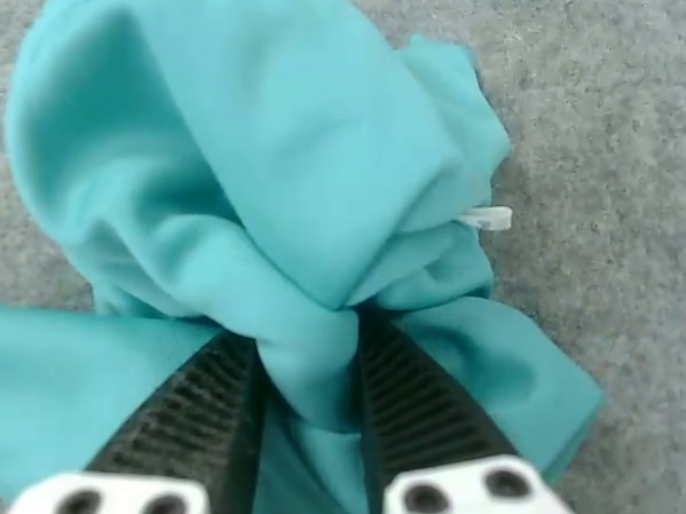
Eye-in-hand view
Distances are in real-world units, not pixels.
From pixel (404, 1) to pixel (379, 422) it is 151 mm.
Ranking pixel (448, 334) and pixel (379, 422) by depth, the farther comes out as pixel (448, 334).
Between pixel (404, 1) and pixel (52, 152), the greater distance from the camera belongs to pixel (404, 1).
